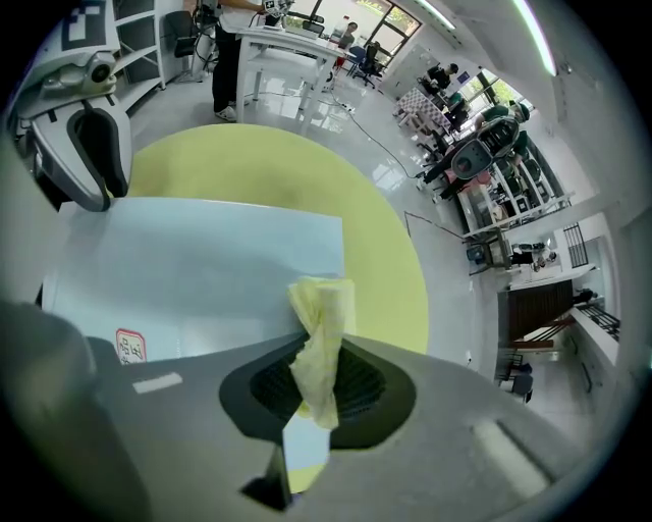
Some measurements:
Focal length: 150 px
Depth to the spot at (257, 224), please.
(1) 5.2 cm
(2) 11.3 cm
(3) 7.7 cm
2
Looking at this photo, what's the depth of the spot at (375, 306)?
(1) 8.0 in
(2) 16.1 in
1
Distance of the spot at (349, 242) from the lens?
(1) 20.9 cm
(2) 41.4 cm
1
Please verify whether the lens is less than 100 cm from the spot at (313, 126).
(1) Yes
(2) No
2
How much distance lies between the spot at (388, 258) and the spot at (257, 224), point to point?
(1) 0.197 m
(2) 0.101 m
1
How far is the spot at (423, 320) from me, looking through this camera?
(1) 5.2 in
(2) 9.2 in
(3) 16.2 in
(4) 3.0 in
2
